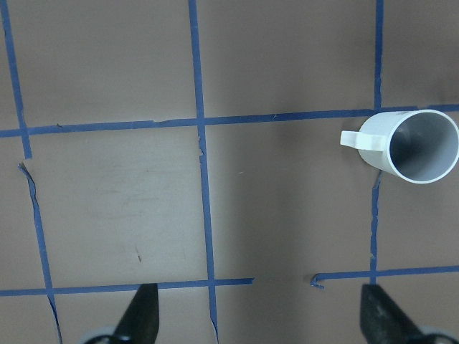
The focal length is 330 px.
[request] Which direction, left or right, aligns the end effector with the cup? Reply in plain English.
[reply] Confirmed: right.
[request] How far forward until the jaws are level with the cup? Round it. Reply in plain English.
[reply] About 30 centimeters.
[request] In the picture from the camera on the wrist, what's the up/down difference between the cup and the gripper's direction line? Round it. Reply in plain English.
[reply] Go 6 centimeters up.
